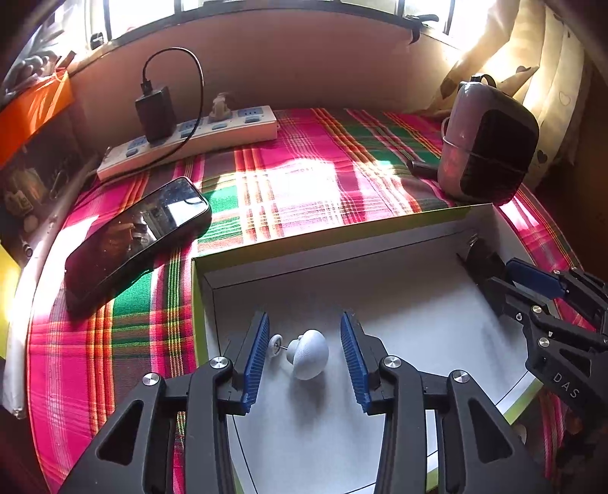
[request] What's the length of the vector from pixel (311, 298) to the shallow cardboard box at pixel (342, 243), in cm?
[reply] 3.9 centimetres
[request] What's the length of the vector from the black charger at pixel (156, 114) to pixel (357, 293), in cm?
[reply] 29.6 centimetres
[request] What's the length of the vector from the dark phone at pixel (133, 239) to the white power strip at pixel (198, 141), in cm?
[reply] 14.8 centimetres
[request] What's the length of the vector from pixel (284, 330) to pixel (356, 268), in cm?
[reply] 6.2 centimetres
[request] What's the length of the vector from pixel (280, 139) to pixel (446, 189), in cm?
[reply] 20.4 centimetres
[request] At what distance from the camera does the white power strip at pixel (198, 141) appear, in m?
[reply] 0.233 metres
